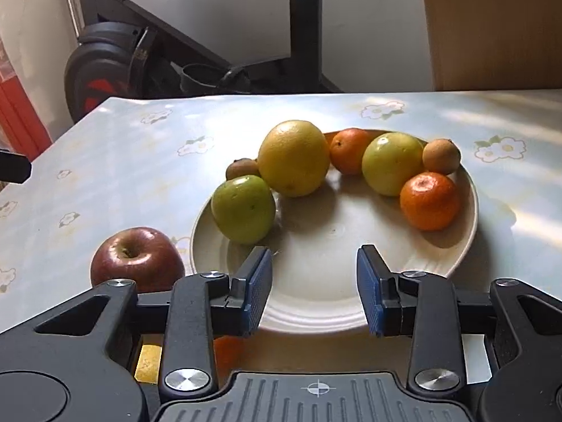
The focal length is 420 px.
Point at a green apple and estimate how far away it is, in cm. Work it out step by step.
Position in the image: (243, 209)
Edges: (215, 222), (275, 201)
Size in pixels = sqrt((275 - 215)^2 + (222 - 201)^2) = 64 px
Real size: about 4.6 cm
Distance = focal length * real size / size in pixels = 420 * 4.6 / 64 = 30.2 cm
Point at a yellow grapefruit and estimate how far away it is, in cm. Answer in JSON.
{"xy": [293, 158], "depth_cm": 31.2}
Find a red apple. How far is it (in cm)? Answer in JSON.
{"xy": [137, 259], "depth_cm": 24.3}
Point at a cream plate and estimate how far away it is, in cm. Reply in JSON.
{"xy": [333, 287], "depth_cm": 25.8}
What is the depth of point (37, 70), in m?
1.15
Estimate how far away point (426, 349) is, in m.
0.07
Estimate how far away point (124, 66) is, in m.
1.00
